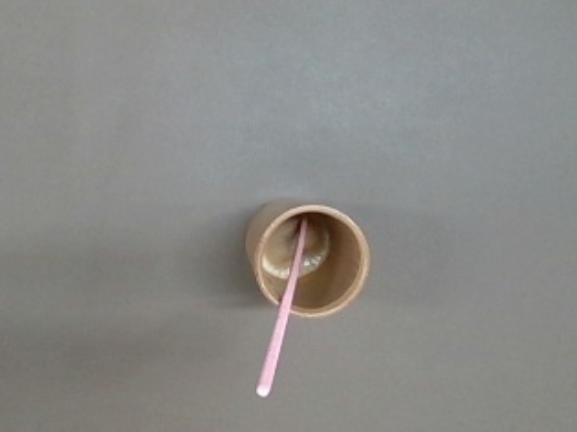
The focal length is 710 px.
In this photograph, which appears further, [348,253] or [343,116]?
[343,116]

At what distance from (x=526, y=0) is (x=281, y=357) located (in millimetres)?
376

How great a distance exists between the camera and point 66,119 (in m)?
0.598

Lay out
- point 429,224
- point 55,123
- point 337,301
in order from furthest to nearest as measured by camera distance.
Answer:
point 429,224 → point 55,123 → point 337,301

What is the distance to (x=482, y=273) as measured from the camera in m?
0.651

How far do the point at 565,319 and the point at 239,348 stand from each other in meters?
0.292

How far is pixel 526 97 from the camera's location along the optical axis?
640 mm

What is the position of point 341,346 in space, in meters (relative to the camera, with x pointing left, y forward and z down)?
(-0.046, 0.644, 0.117)

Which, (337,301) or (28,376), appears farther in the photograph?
(28,376)

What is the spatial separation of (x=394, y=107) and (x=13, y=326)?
0.388m

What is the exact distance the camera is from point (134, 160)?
1.994 ft

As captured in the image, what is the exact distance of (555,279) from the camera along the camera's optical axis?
2.161ft

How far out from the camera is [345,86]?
0.622 meters

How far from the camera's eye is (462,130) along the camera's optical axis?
0.637 m

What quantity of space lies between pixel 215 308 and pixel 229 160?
0.433ft

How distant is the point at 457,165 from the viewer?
0.639 m

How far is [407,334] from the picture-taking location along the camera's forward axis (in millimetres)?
649

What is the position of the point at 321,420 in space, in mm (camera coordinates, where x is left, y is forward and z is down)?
(-28, 649, 184)

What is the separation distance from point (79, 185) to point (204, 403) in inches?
8.86

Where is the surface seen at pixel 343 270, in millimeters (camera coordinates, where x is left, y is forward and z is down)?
(-41, 565, 42)

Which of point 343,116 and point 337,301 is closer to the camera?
point 337,301

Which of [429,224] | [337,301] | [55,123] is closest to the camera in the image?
[337,301]

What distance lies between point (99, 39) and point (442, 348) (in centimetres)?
40.7
